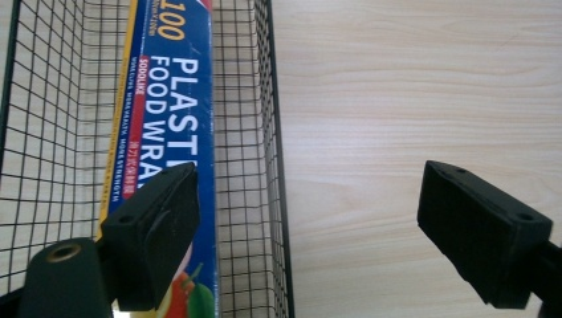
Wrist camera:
sensor-to-point at column 96, row 202 distance (cm) = 21.9
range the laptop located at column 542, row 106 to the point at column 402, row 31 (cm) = not found
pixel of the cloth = not in frame
the box located at column 174, row 100 depth estimate (cm) = 15.2
the point at column 294, row 107 / the point at column 31, row 175 distance (cm) = 21.5
